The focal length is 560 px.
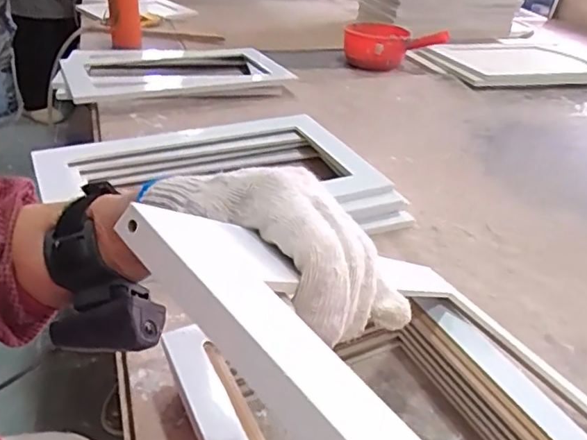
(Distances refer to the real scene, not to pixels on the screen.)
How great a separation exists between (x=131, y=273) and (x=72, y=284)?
1.52 inches

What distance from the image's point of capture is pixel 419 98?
1.187 m

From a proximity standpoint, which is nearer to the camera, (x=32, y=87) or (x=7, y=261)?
(x=7, y=261)

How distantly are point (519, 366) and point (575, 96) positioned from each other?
1037mm

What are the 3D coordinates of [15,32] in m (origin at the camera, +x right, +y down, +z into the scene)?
(-1.276, -0.865, 2.548)

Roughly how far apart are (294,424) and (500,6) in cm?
179.9

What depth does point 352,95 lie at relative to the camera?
3.693ft

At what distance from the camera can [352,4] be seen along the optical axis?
6.413 ft

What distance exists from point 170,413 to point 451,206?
49.6 cm

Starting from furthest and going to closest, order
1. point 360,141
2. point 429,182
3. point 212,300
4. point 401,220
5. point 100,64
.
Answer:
point 100,64 > point 360,141 > point 429,182 > point 401,220 > point 212,300

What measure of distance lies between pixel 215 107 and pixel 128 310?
2.550 ft

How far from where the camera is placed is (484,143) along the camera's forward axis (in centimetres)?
97.7

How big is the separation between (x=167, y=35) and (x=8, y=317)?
1.242m

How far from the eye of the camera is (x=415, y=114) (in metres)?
1.118

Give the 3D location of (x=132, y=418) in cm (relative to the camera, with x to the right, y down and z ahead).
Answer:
(-13.8, 16.9, 49.0)

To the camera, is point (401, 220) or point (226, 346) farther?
point (401, 220)

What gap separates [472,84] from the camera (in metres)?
1.259

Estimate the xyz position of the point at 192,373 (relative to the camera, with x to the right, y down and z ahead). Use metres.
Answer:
(-0.079, 0.120, 0.446)

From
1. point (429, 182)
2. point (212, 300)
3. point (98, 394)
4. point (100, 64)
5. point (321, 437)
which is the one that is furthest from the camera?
point (98, 394)

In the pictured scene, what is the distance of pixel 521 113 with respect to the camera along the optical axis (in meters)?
1.140

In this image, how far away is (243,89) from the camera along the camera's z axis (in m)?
1.135

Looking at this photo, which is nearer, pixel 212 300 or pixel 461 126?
pixel 212 300

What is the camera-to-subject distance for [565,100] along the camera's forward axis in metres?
1.246
